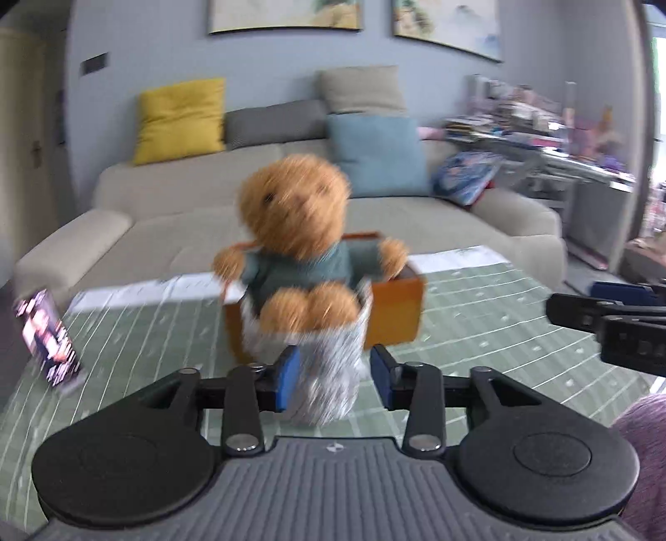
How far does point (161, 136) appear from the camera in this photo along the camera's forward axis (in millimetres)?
1141

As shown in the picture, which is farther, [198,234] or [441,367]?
[198,234]

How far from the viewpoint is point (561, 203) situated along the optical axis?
180.9 cm

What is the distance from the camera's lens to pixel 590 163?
1.115m

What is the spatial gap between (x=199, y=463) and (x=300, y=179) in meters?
0.263

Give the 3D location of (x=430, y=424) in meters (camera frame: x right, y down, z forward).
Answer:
(0.023, 0.034, 0.064)

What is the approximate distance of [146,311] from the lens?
560 mm

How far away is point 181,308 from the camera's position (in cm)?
57.3

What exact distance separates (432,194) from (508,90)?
1.012m

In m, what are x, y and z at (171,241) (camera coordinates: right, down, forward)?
(-0.527, -0.114, 0.906)

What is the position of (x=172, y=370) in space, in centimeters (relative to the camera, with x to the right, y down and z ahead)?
(-25.2, 14.4, 42.0)

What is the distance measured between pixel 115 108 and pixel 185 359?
4.963 feet

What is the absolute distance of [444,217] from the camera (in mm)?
1065

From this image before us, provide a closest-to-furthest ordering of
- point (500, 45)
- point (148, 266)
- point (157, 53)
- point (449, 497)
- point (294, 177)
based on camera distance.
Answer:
point (449, 497) < point (294, 177) < point (148, 266) < point (157, 53) < point (500, 45)

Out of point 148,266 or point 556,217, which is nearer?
point 148,266

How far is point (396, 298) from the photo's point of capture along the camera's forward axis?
435 mm

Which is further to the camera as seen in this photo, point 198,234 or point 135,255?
point 198,234

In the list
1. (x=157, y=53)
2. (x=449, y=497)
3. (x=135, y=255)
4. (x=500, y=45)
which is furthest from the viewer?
(x=500, y=45)

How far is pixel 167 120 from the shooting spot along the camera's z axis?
115.1 centimetres

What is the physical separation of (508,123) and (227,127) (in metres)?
1.559

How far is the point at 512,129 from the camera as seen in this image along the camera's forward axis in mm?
1458

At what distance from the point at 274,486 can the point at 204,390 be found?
4.9cm

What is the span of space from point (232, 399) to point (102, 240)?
3.962 ft
